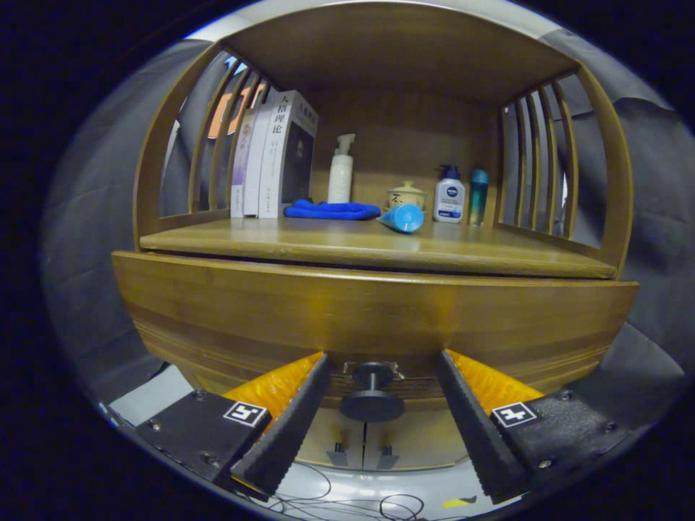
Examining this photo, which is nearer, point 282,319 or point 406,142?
point 282,319

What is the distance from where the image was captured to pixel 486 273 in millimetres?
129

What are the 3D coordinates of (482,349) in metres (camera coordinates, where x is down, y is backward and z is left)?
(0.073, -0.133, -0.093)

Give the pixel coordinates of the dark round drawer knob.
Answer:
(372, 396)

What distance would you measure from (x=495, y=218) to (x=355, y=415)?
52.9 centimetres

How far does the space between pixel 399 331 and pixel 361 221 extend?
0.286 m

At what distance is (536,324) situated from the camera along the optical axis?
0.121 metres

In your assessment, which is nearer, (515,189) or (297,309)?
(297,309)

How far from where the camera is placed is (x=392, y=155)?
1.676 feet

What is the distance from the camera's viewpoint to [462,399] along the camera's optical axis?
8.4cm

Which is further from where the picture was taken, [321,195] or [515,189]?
[321,195]

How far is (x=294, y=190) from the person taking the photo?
0.443m

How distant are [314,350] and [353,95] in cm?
62.7

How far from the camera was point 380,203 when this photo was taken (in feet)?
1.803

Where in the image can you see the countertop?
(381,250)

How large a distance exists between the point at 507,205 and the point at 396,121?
364mm

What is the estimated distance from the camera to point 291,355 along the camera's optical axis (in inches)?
6.03

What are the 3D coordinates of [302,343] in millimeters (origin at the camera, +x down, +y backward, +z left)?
(64, -148, 33)

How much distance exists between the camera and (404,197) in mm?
467
